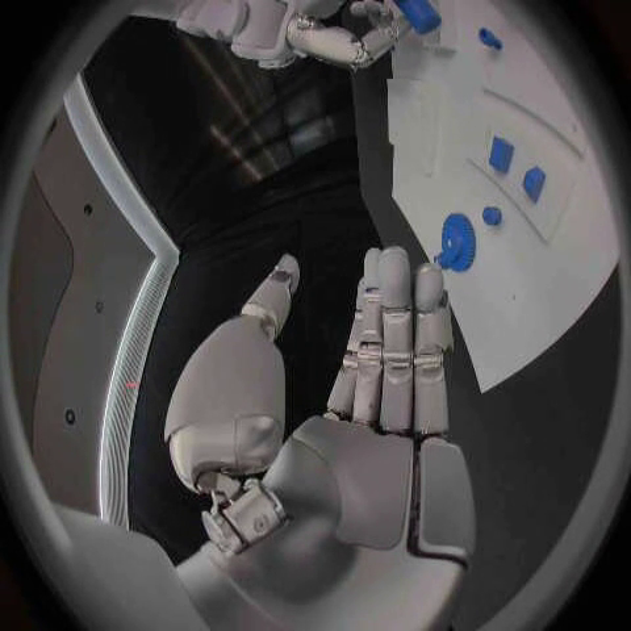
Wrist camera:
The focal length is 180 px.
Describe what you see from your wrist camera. A pale grey robotic hand reaches into view with its fingers extended, and part of another robotic hand shows at the top. To the right, several blue pieces, including a round toothed one, lie on a white surface. The rest of the view is mostly dark, with a grey panel and a bright strip on the left.
which is nearer, point x=193, y=218 or point x=427, y=145
Use a full sentence. Of point x=193, y=218 and point x=427, y=145, the camera is closer to point x=427, y=145.
Range to the point located at x=456, y=239 (mm)? Roughly is fine. Use a full sentence. The camera is separated from the point located at x=456, y=239 by 162 mm.
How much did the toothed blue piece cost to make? I can't tell what it cost to make from the photo.
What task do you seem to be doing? I seem to be handling or sorting small blue parts, perhaps to assemble them, though the exact goal isn't clear.
